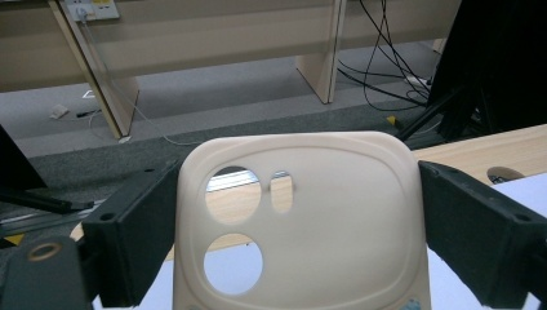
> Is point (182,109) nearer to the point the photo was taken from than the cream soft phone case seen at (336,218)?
Nope
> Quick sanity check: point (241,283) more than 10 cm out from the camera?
Yep
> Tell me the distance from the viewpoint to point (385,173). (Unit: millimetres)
Around 93 mm
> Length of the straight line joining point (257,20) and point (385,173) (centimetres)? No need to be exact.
Around 140 cm
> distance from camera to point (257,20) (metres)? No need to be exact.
Around 1.33 m
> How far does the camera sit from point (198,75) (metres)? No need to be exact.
Around 2.04 m
